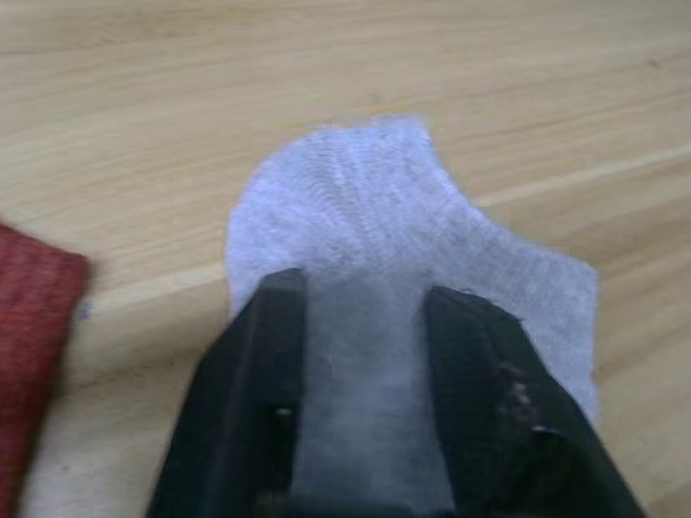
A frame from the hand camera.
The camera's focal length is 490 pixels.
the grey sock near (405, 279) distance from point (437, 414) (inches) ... 1.3
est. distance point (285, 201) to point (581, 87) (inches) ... 5.0
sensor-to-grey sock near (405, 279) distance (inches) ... 4.3
